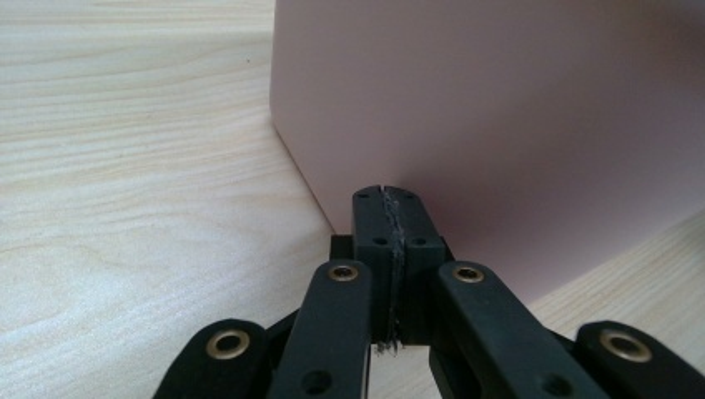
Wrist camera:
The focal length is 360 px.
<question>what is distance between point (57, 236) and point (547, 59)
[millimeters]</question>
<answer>Around 161 mm.</answer>
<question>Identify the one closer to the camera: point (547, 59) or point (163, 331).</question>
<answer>Point (547, 59).</answer>
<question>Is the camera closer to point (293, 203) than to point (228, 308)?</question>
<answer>Nope.</answer>
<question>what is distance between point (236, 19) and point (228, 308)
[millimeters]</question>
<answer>Around 202 mm.</answer>
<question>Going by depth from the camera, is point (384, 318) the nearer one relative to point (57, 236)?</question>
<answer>Yep.</answer>
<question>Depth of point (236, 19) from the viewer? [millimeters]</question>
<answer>Around 245 mm.</answer>
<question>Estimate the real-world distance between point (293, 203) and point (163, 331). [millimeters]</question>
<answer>Around 71 mm.</answer>
